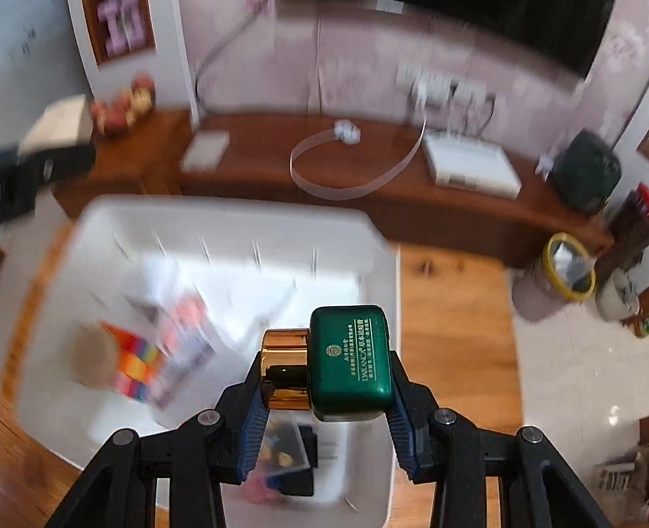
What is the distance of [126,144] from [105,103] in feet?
0.812

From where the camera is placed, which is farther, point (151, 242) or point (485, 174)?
point (485, 174)

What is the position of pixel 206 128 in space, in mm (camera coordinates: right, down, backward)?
(-427, -497, -956)

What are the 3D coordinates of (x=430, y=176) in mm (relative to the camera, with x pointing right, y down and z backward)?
(321, -271, -853)

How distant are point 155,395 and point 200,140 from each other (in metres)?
0.941

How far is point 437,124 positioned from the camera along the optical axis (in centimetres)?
100.4

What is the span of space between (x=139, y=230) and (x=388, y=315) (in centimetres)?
26.2

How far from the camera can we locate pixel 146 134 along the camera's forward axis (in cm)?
76.3

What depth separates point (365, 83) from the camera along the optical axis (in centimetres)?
90.8

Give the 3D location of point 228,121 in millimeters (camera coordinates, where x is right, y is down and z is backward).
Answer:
(-352, -528, -982)

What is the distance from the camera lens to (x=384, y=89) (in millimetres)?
922

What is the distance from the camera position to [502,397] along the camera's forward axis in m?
0.248

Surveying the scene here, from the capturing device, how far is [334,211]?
90.7 cm

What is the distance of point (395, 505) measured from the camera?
0.192 metres

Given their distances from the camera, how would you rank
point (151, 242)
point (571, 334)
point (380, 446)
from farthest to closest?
point (571, 334) → point (151, 242) → point (380, 446)

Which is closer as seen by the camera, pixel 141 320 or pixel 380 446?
pixel 380 446

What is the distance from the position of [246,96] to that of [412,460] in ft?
3.880

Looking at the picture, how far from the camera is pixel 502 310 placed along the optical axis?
0.303 meters

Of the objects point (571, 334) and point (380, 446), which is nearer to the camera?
point (380, 446)

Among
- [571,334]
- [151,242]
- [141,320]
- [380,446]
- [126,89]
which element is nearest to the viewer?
[380,446]

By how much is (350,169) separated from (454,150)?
1.215 feet

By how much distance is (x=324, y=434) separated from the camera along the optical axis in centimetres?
22.5

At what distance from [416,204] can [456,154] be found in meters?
0.242
